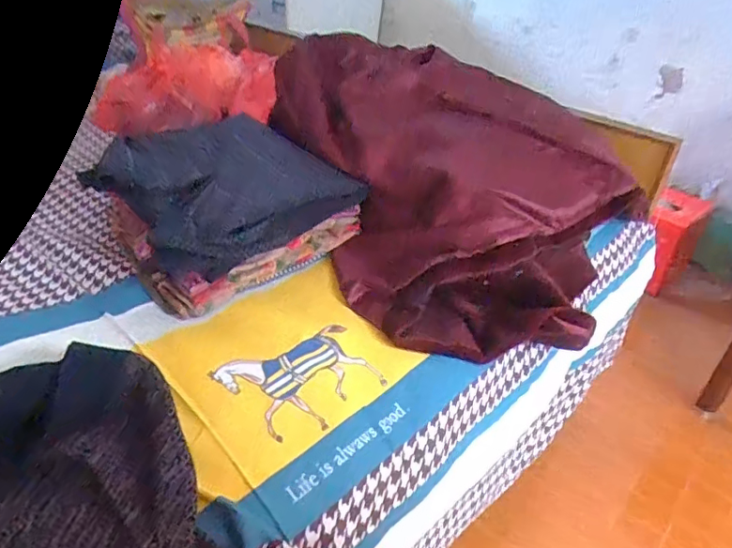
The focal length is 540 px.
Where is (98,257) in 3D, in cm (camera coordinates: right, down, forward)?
(-38.5, -2.4, 77.6)

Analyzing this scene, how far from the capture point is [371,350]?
664 mm

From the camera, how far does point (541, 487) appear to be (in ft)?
3.642

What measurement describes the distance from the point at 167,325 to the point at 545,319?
478mm

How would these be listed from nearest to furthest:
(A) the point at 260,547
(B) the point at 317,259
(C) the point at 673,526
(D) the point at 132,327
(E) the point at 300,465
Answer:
(A) the point at 260,547, (E) the point at 300,465, (D) the point at 132,327, (B) the point at 317,259, (C) the point at 673,526

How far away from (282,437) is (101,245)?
445 mm

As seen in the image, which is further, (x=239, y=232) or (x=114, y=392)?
(x=239, y=232)

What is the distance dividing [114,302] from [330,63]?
0.511m

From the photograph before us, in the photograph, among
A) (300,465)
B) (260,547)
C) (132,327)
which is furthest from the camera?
(132,327)

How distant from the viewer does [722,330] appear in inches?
58.68

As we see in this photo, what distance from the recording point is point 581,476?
1.134 metres

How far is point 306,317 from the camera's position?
2.297 feet

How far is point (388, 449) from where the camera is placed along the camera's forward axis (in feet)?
1.940

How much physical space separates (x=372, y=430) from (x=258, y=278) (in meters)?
0.266

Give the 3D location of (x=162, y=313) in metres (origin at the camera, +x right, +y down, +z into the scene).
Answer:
(-0.260, 0.051, 0.690)

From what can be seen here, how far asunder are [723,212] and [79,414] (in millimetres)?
1742

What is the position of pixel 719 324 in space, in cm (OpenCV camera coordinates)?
(98.2, 14.0, 150.0)

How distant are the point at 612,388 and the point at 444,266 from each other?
85.3 centimetres

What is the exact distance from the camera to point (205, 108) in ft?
3.587

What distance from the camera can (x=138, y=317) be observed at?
67.9cm

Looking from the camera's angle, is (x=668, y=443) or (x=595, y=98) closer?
(x=668, y=443)

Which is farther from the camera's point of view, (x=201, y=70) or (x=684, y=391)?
(x=684, y=391)

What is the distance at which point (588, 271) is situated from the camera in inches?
29.88
